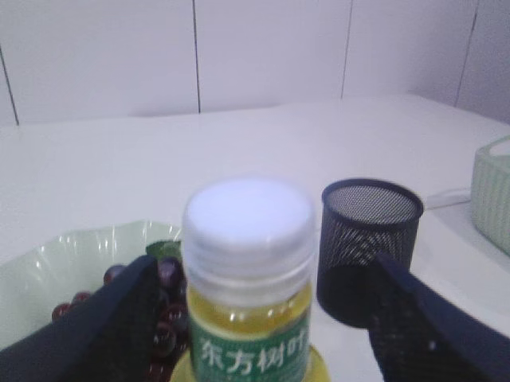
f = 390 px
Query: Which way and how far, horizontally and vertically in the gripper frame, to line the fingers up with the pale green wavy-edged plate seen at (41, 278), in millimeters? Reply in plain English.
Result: The in-plane displacement from the gripper axis to the pale green wavy-edged plate seen at (41, 278) amounts to 185 mm left and 129 mm down.
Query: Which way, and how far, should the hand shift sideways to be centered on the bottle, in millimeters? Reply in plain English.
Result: The left/right displacement of the bottle relative to the tool tip is 4 mm left.
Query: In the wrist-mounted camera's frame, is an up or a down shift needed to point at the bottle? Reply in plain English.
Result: To point right at the bottle, the image-frame shift for the gripper is up.
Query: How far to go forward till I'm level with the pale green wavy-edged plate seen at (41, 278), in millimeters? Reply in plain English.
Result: The approach-axis offset between the TCP and the pale green wavy-edged plate seen at (41, 278) is 182 mm.
